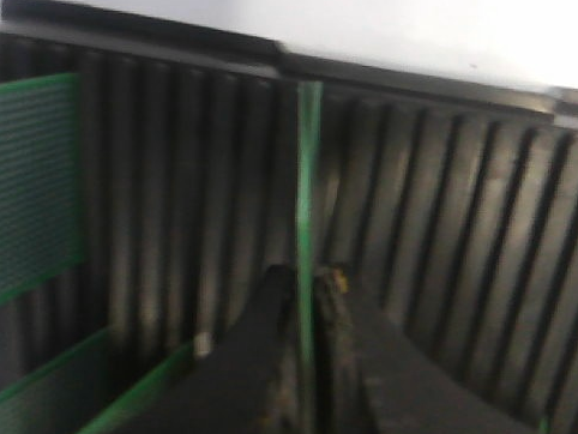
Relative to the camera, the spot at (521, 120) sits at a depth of 155 millimetres.
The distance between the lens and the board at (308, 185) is 160 millimetres.
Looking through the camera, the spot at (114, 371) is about 200 millimetres away.
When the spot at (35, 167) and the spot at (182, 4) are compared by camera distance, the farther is the spot at (182, 4).
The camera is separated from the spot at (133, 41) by 178 millimetres.
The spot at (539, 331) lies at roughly 173 millimetres from the camera.
